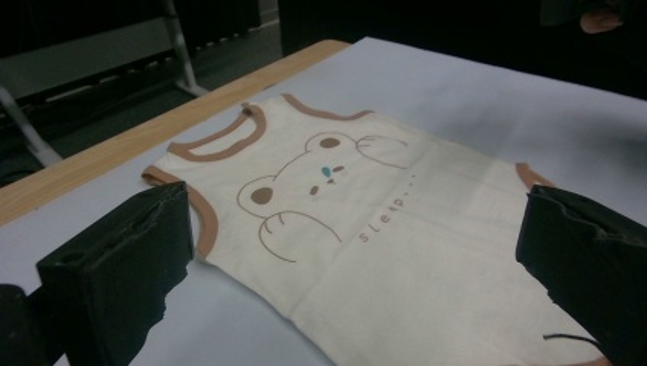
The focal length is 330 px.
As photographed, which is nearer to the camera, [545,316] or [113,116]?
[545,316]

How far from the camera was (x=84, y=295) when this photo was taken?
5.4 cm

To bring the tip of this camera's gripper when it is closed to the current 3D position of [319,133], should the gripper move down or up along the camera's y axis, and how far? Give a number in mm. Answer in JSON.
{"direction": "up", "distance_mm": 67}

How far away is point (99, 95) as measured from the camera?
1828 mm

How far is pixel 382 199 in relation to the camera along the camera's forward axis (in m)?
0.317

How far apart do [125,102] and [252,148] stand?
1.738 meters

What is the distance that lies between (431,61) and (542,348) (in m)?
0.487

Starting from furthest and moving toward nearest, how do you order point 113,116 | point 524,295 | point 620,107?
point 113,116
point 620,107
point 524,295

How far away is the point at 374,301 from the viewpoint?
0.238 m

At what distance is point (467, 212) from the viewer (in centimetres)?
30.2

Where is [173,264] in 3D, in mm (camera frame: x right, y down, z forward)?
(-36, 20, 79)

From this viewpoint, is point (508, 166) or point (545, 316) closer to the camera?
point (545, 316)

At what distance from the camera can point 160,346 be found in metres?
0.216

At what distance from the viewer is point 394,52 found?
1.990ft

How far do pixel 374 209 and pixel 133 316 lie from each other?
10.07 inches

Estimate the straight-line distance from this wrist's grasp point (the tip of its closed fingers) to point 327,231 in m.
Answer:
0.179

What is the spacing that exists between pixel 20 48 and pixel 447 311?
1.765m

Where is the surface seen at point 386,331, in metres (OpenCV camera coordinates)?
(0.044, 0.101, 0.222)

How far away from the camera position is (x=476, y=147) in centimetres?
38.3

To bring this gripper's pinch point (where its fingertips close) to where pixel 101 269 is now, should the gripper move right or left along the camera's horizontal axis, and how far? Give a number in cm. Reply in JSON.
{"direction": "left", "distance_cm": 4.9}

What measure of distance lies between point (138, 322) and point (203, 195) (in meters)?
0.267

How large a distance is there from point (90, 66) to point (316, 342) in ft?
5.729

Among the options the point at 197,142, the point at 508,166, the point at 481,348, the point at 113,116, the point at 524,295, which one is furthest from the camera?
the point at 113,116

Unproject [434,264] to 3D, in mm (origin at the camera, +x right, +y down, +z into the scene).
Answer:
(89, 65, 262)

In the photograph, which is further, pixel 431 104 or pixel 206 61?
pixel 206 61

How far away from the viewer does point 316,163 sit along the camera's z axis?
35.8 centimetres

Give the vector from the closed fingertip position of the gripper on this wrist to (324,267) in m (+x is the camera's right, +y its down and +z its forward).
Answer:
(-0.009, 0.060, 0.147)
